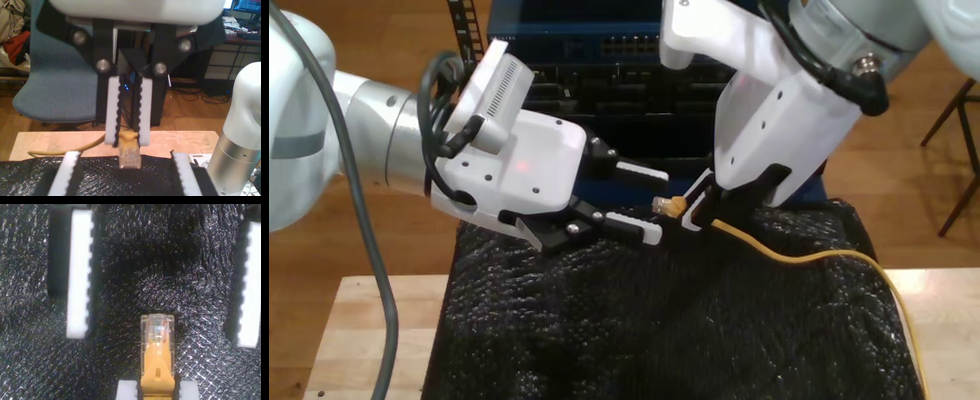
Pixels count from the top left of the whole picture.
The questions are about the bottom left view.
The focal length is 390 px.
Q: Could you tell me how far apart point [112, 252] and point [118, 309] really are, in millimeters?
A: 72 millimeters
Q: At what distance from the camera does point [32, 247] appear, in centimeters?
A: 48.9 centimeters
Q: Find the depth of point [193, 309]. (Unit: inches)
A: 18.4 inches
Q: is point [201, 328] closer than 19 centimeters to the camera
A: No
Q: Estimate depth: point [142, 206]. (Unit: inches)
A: 19.1 inches
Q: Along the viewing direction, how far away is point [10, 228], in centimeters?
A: 49.4 centimeters
